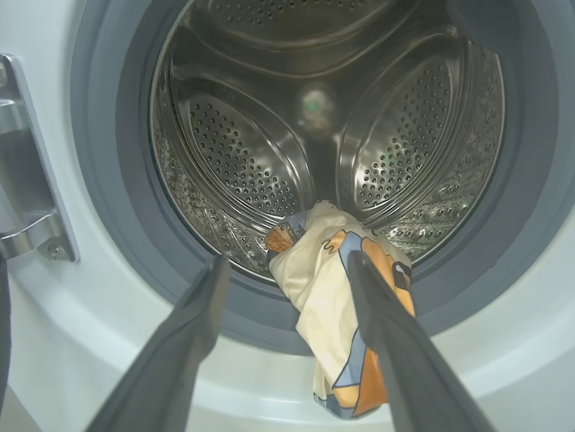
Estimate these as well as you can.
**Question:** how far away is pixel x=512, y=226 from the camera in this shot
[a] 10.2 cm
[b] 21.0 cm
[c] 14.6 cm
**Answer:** [b] 21.0 cm

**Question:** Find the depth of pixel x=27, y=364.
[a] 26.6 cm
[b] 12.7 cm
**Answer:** [a] 26.6 cm

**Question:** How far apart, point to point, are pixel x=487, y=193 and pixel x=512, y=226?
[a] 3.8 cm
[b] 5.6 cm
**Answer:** [a] 3.8 cm

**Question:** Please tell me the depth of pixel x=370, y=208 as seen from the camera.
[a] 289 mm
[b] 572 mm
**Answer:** [b] 572 mm

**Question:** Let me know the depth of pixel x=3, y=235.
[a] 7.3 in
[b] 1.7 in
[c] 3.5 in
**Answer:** [a] 7.3 in

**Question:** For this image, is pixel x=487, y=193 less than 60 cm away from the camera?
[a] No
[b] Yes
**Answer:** [b] Yes

